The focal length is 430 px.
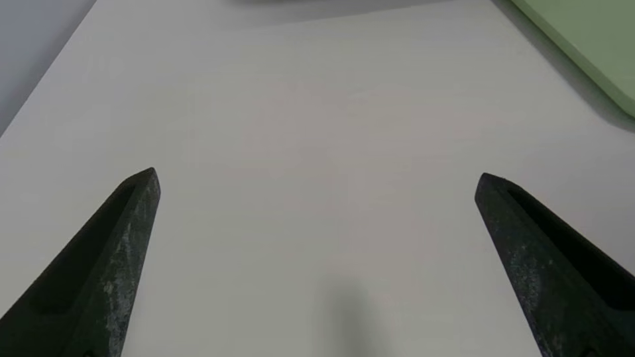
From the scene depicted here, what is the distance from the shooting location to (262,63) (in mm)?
354

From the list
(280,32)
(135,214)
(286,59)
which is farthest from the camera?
(280,32)

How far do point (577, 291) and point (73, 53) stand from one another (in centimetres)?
46.1

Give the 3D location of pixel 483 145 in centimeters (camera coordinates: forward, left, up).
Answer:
(25.9, -9.6, 1.9)

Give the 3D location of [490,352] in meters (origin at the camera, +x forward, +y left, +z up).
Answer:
(0.170, -0.068, -0.068)

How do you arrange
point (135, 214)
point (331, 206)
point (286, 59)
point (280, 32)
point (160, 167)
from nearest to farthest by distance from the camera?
point (135, 214) → point (331, 206) → point (160, 167) → point (286, 59) → point (280, 32)

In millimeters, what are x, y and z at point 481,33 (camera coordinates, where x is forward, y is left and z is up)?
(357, -130, 116)

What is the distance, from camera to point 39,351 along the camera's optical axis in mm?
62

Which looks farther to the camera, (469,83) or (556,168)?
(469,83)

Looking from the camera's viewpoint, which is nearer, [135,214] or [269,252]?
[135,214]

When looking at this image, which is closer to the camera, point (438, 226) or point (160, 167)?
point (438, 226)

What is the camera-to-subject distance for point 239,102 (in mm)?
316

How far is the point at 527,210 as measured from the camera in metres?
0.11

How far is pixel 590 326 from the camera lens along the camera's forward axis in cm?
8.0

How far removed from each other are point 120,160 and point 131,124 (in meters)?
0.04

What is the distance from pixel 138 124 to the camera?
0.31 meters

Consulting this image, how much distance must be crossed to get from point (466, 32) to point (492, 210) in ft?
0.92

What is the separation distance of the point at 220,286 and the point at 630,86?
0.27 metres

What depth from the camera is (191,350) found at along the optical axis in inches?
6.98

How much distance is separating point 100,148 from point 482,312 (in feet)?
0.85

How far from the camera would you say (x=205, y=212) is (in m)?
0.24

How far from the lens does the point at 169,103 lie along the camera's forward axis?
0.32 meters

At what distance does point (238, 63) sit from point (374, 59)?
0.11 m
